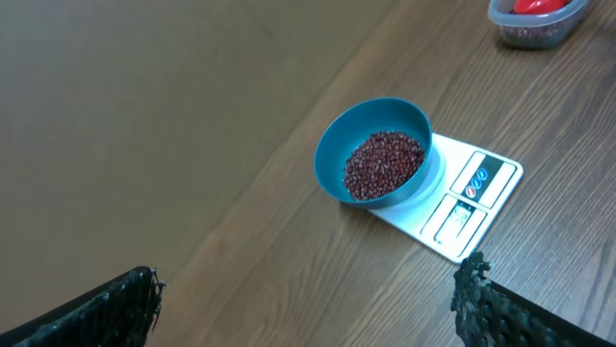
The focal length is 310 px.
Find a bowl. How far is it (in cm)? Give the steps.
Location: (386, 114)
Opposite edges: (316, 153), (429, 153)
Span in pixels = 429 - 316 = 113 px
True span ≈ 16.2 cm
Depth = focal length * true span / span in pixels = 310 * 16.2 / 113 = 44.4 cm
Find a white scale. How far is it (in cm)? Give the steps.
Location: (446, 216)
Opposite edges: (416, 239), (476, 148)
Span in pixels = sqrt((476 - 416)^2 + (239 - 148)^2) = 109 px
True span ≈ 15.0 cm
Depth = focal length * true span / span in pixels = 310 * 15.0 / 109 = 42.7 cm
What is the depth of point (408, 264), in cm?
42.1
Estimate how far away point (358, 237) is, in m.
0.480
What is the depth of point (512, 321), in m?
0.071
